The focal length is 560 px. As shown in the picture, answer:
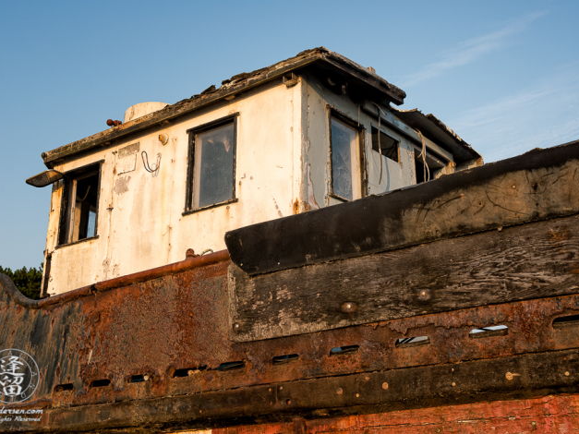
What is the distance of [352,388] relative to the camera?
306 centimetres

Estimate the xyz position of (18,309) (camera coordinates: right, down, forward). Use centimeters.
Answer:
(-245, 84, 505)

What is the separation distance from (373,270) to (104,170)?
5603 mm

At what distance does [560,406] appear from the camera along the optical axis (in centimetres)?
261

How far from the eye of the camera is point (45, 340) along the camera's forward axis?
15.5 feet

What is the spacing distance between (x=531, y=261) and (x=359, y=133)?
458 cm

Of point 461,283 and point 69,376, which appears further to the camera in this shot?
point 69,376

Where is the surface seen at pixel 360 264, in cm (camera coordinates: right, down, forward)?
(41, 27, 322)

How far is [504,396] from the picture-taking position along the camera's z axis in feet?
8.92

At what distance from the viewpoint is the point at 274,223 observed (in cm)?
361

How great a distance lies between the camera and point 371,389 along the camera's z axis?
118 inches

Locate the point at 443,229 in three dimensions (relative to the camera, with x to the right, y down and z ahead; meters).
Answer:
(0.82, 0.07, 2.97)

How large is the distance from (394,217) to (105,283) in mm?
2457

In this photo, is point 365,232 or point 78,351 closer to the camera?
point 365,232

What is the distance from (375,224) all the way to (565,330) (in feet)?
3.63

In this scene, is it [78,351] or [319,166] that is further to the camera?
[319,166]

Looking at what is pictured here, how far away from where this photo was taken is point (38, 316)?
489cm

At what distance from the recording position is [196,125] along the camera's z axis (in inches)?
277

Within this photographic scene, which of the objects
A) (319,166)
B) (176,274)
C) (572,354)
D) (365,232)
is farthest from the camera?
(319,166)

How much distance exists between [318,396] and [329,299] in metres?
0.55

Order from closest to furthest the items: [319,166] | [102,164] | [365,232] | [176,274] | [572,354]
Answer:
[572,354], [365,232], [176,274], [319,166], [102,164]

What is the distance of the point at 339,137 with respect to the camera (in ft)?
22.3

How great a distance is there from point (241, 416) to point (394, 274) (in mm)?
1319
